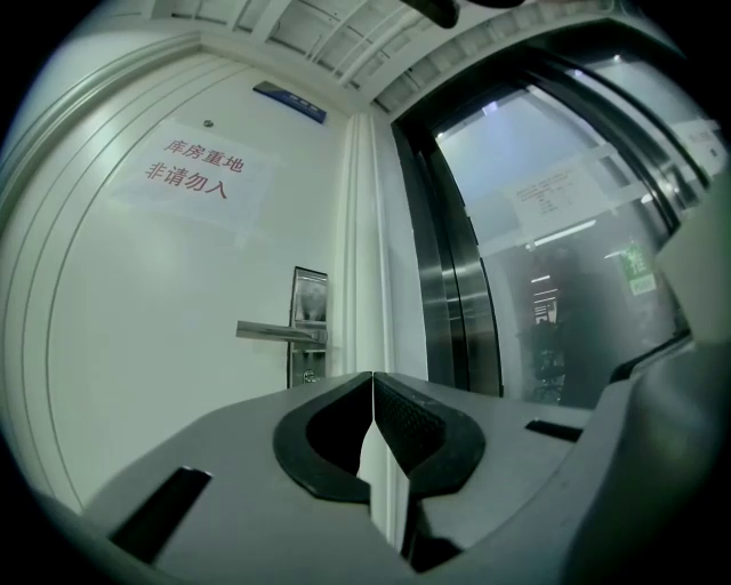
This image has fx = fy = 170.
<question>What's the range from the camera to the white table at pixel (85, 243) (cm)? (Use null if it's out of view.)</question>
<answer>null</answer>
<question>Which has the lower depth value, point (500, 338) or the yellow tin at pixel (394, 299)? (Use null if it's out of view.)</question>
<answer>null</answer>
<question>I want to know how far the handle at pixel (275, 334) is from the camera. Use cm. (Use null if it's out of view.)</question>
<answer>20.2 cm.</answer>
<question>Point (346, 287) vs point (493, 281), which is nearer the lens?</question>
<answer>I'd say point (346, 287).</answer>
